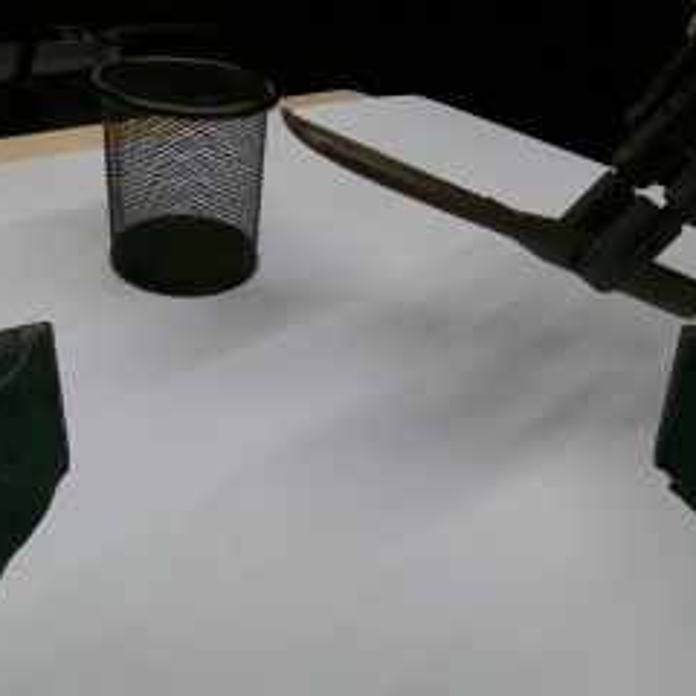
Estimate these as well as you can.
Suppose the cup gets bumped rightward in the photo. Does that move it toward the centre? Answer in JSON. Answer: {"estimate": "yes"}
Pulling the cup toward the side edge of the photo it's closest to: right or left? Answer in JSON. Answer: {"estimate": "left"}
